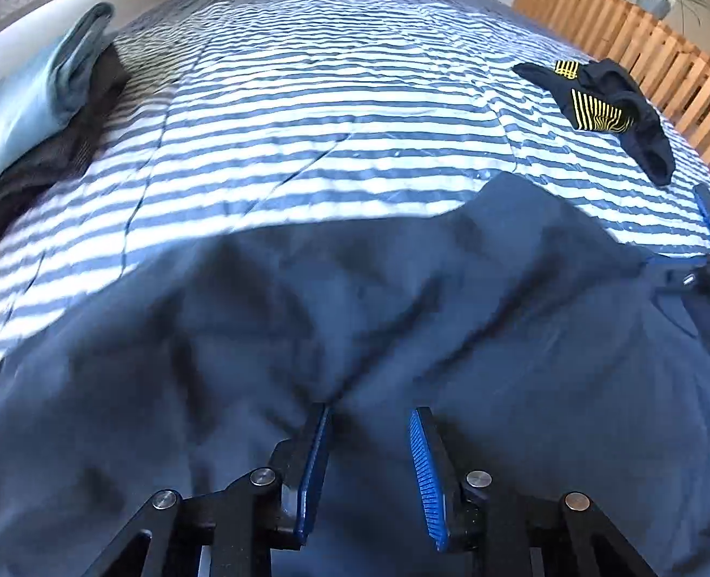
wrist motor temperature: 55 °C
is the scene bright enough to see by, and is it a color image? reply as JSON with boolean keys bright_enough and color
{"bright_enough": true, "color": true}

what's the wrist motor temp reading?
55 °C

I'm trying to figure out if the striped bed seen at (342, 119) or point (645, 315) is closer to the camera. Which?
point (645, 315)

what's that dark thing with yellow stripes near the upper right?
It looks like a dark sock or similar small garment with yellow stripes.

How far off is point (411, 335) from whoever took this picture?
13.6 cm

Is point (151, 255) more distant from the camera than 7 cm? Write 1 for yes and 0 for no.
1

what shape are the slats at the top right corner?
They are long, narrow and straight.

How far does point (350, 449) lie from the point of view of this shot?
11.4 cm

